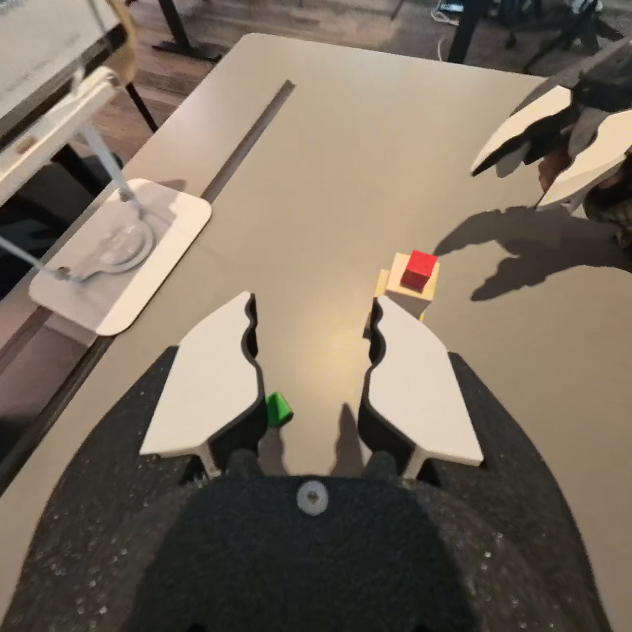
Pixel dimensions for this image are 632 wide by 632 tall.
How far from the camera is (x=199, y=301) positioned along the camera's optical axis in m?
0.333

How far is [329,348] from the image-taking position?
301mm

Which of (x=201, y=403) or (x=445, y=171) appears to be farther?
(x=445, y=171)

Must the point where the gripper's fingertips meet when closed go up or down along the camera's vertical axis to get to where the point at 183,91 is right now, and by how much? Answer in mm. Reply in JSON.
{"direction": "up", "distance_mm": 1470}

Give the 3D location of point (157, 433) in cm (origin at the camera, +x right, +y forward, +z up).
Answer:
(-3.8, 6.3, -2.8)

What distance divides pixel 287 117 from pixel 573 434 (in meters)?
0.581

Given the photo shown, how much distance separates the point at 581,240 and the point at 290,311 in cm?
37.6

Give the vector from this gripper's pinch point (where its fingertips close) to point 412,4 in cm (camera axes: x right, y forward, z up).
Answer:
(72.4, 184.8, 233.3)

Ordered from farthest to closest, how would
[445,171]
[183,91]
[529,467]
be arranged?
[183,91]
[445,171]
[529,467]

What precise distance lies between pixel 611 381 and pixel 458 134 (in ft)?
1.280

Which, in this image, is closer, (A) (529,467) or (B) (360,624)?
(B) (360,624)

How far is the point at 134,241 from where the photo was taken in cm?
35.9

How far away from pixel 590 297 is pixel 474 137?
0.939 feet

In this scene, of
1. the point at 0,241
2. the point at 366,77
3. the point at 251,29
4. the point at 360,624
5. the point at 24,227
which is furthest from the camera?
the point at 251,29

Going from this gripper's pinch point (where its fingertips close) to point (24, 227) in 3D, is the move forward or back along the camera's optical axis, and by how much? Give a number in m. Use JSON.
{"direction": "forward", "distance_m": 0.440}

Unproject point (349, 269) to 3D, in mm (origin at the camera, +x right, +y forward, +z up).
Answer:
(43, 338, 59)

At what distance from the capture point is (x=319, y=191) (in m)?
0.390

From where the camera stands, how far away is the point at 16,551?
0.245 m

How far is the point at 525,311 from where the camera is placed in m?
0.304

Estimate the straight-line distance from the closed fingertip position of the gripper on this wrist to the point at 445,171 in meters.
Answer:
0.371

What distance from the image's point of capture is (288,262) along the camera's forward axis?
0.347m

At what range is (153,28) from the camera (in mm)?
2073

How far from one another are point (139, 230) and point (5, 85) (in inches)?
6.97

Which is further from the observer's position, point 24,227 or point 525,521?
point 24,227

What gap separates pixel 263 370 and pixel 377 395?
23.8cm

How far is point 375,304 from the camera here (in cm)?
11.9

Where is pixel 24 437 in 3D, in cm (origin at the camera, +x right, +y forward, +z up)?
(-30.9, 28.1, -12.9)
